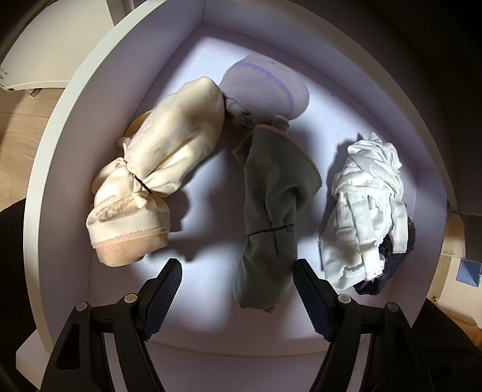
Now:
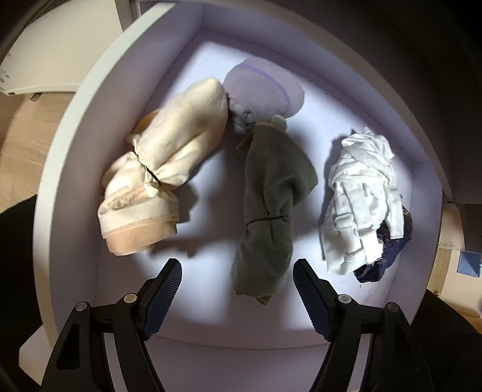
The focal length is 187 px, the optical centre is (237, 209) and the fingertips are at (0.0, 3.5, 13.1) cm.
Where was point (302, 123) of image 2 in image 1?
[305, 125]
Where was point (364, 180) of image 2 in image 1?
[370, 192]
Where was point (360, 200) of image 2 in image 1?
[364, 213]
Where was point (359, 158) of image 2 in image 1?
[365, 168]
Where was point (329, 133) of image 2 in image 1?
[334, 137]
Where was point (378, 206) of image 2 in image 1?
[382, 220]
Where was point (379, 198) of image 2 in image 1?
[384, 212]
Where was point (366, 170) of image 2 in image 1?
[372, 181]
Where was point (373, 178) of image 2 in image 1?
[379, 191]
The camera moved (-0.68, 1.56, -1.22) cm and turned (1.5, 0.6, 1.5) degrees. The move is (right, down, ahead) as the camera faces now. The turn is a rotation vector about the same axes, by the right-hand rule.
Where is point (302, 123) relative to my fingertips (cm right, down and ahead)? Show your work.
Match in image 1: (305, 125)
Lens distortion: too large to triangulate
Estimated depth ≈ 20.8 cm
Right of the camera ≈ 8.2 cm
Down from the camera ≈ -10.9 cm
From the fingertips = (right, down, depth) − fingertips = (8.2, -10.9, 20.8) − (0.0, 3.5, 13.1) = (8.2, -14.4, 7.7) cm
Is that point where the fingertips would close? no
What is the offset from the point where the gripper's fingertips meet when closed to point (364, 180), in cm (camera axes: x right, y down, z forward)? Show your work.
Match in image 1: (370, 192)
Lens distortion: too large to triangulate
Estimated depth ≈ 17.3 cm
Right of the camera ≈ 14.4 cm
Down from the camera ≈ -3.3 cm
From the fingertips = (right, down, depth) − fingertips = (14.4, -3.3, 17.3) − (0.0, 3.5, 13.1) = (14.4, -6.8, 4.2) cm
Is that point where the fingertips would close? no
